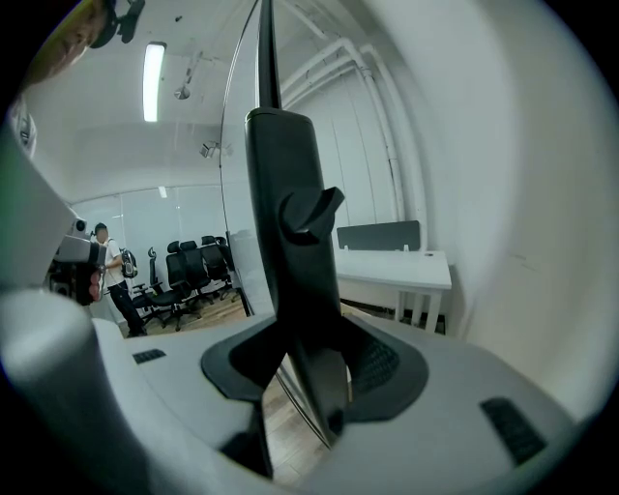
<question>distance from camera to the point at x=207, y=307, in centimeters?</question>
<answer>Estimated at 222.4 centimeters.</answer>
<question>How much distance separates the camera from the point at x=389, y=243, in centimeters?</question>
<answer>Maybe 125.7 centimeters.</answer>
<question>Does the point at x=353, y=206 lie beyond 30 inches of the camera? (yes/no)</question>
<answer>yes</answer>
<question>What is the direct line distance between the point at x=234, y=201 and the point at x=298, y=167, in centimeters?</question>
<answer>Best guess: 104.9 centimeters.</answer>
